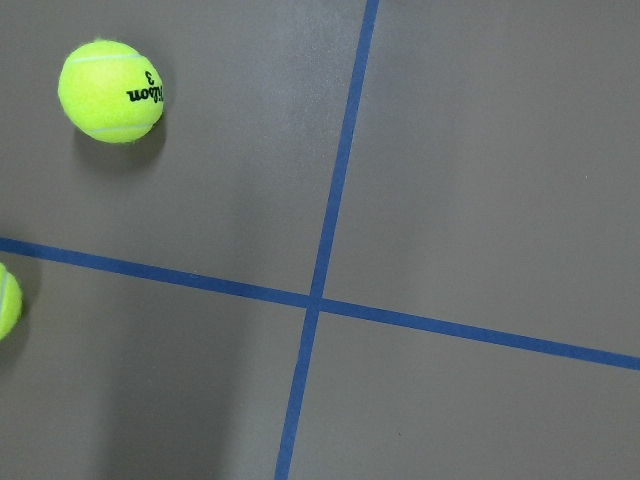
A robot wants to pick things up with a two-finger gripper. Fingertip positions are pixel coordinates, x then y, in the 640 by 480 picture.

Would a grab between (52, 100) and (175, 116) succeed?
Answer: Yes

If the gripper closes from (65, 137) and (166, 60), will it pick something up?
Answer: Yes

